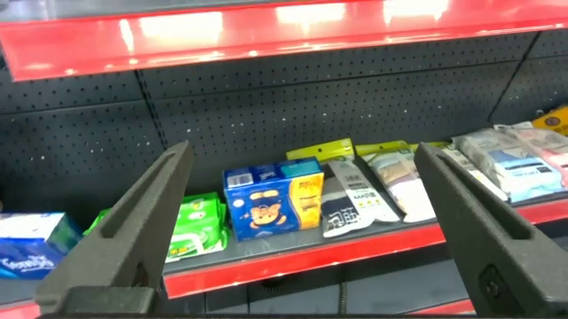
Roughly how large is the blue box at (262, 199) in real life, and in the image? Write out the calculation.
Physical span ≈ 15.5 cm
Edges: (228, 206), (320, 190)
Apparent span = √((320 - 228)² + (206 - 190)²) = 93 px
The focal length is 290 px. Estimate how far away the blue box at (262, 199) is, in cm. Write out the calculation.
Depth = focal length × physical span / apparent span = 290 × 15.5 / 93 = 48.3 cm
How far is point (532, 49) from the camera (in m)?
0.656
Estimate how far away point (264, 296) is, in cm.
82.4
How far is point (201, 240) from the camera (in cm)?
48.3
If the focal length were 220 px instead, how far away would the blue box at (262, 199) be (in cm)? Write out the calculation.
Depth = focal length × physical span / apparent span = 220 × 15.5 / 93 = 36.7 cm
